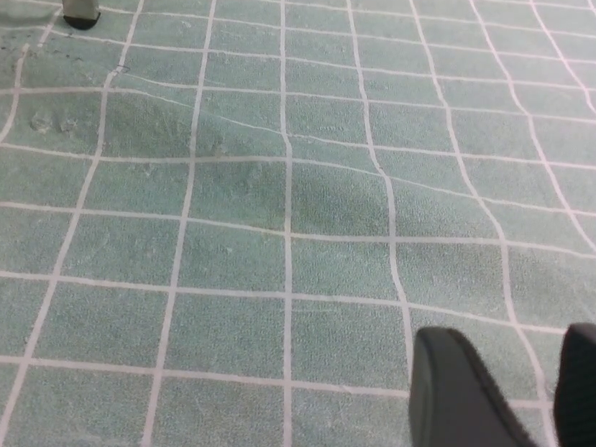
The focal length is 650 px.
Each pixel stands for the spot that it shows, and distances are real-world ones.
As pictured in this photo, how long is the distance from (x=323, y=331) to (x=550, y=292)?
0.107 m

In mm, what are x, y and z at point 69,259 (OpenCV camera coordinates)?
(-94, 15, 262)

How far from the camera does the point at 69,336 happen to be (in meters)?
0.236

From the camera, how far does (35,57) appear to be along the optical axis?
13.84 inches

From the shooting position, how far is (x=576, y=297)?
294mm

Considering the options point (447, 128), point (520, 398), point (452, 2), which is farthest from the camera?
point (452, 2)

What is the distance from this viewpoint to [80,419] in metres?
0.214

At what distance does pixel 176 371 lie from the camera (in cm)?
23.3

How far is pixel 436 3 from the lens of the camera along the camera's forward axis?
1.592 feet

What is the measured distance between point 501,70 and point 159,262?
0.271 meters

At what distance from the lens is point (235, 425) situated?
223 millimetres

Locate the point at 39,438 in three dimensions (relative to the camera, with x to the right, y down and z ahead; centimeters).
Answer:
(-8.4, 7.0, 20.8)

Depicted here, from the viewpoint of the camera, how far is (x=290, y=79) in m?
0.383

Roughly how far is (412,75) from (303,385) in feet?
0.770

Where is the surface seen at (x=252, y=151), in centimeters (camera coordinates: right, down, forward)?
(-2.3, -3.6, 32.9)

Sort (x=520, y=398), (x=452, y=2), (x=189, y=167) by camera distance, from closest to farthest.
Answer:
(x=520, y=398), (x=189, y=167), (x=452, y=2)

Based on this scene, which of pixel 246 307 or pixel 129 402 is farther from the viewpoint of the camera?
pixel 246 307

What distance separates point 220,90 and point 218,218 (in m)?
0.104

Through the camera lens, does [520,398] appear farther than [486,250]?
No

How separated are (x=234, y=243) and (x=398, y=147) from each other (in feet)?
0.384

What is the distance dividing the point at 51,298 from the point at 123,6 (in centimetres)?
23.9

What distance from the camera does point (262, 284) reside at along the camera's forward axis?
0.269 metres
